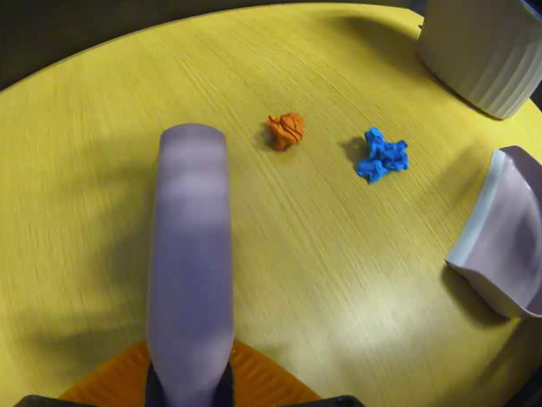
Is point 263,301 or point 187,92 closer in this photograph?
point 263,301

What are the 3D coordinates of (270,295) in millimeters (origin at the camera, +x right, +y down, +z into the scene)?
(2, 67, 175)

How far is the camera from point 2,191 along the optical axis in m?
0.173

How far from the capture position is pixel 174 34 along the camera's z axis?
298 millimetres

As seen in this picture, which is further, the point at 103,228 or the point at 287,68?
the point at 287,68

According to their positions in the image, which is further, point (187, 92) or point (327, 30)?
point (327, 30)

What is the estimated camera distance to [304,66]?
286 mm

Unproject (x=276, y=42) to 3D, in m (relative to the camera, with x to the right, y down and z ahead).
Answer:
(0.023, -0.228, 0.306)

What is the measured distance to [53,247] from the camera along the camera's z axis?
162 millimetres

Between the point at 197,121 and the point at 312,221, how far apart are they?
5.33 inches

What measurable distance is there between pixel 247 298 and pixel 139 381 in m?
0.098

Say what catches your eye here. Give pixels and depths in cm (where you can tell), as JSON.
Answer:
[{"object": "yellow table", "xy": [45, 241], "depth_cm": 16.3}, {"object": "orange scrap", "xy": [285, 130], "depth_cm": 21.7}, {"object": "lilac broom", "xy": [192, 241], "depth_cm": 11.2}, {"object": "dustpan", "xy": [519, 238]}, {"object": "blue scrap", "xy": [380, 156], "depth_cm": 22.1}]

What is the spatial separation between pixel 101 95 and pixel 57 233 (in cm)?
17.4

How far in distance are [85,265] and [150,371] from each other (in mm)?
113

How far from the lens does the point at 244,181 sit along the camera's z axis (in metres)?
0.210

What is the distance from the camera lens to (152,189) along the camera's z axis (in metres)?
0.196

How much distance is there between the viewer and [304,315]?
172 millimetres

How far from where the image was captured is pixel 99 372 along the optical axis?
0.261 ft
